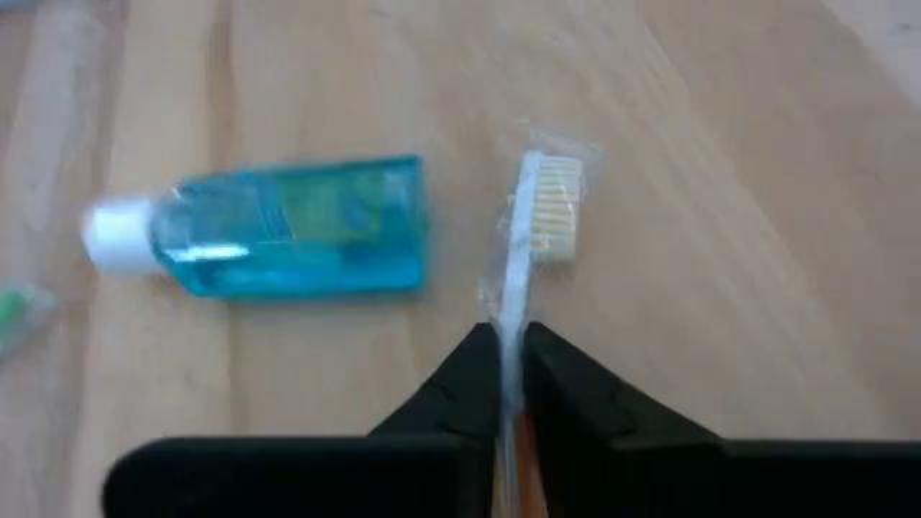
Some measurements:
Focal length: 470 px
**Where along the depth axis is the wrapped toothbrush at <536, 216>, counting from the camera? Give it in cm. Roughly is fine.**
11 centimetres

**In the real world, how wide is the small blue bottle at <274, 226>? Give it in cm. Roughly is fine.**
3 centimetres

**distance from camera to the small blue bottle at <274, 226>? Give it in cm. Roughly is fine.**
10 centimetres

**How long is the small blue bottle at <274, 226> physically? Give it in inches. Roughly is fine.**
3 inches

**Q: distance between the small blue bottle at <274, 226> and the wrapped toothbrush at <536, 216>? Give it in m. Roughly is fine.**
0.06 metres

